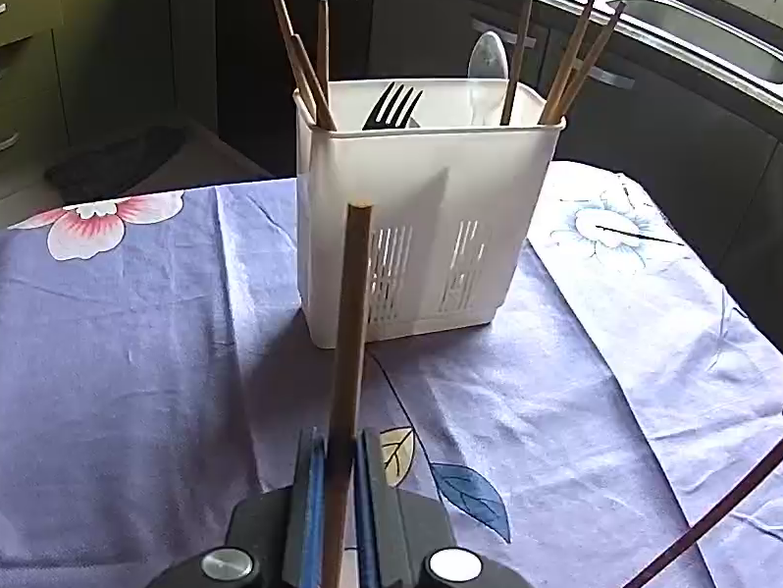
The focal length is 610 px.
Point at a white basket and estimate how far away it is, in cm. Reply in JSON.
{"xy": [451, 187], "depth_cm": 31.8}
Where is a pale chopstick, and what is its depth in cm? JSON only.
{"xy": [348, 363], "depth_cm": 13.3}
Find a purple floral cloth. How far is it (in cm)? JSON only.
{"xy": [141, 382], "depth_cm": 36.3}
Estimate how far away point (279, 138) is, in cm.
164.1
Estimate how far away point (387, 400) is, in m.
0.365
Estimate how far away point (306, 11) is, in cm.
128.7
